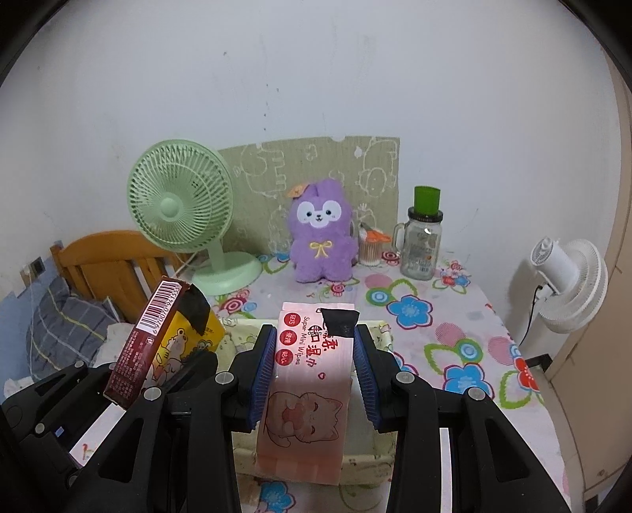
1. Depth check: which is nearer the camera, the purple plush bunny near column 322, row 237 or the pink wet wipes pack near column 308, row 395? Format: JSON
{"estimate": "pink wet wipes pack"}
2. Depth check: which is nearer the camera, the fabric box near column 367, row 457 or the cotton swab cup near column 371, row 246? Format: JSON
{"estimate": "fabric box"}
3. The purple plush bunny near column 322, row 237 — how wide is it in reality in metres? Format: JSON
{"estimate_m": 0.126}
